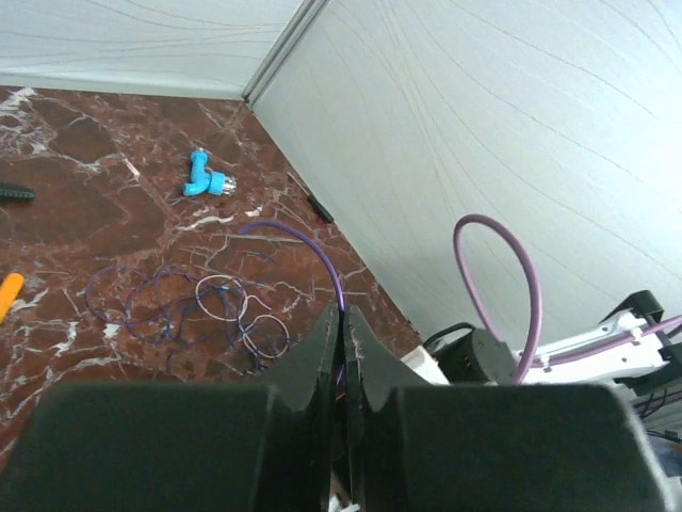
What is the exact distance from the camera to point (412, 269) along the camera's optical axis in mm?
917

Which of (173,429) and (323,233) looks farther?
(323,233)

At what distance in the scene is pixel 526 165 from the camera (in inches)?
29.57

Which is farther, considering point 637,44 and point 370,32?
point 370,32

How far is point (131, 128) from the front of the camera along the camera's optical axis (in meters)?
0.666

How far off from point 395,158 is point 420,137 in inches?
2.64

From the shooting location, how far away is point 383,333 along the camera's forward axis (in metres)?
0.802

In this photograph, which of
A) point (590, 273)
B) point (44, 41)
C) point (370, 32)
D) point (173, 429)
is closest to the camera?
point (173, 429)

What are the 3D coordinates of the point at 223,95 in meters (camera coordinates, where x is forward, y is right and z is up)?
(0.906, -0.260, 0.353)

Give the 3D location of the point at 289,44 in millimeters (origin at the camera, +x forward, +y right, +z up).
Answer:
(901, -115, 463)

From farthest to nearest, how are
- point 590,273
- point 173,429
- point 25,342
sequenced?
point 590,273 → point 25,342 → point 173,429

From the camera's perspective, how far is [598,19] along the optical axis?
2.124 feet

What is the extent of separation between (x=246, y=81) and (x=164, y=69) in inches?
9.13

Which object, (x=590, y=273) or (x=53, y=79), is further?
(x=590, y=273)

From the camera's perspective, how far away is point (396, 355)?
2.595 ft

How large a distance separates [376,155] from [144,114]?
0.450 m

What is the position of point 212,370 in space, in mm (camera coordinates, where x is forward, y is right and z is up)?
(527, -165, -144)

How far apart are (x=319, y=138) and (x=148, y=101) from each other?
1.179ft

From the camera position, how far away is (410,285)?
3.055 ft

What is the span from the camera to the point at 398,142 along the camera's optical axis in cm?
85.5

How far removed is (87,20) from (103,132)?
152mm

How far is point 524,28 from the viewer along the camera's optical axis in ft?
2.285

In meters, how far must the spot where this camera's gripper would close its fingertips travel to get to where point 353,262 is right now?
0.716

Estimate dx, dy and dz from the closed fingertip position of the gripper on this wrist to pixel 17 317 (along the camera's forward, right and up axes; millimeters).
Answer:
(269, -323, -43)

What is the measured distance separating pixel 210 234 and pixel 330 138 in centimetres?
40.3

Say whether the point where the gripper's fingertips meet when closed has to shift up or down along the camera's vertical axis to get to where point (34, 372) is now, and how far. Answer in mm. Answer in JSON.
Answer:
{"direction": "down", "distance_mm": 95}

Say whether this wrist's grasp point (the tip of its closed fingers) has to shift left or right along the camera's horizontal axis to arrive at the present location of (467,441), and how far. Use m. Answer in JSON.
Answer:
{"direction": "right", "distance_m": 0.016}
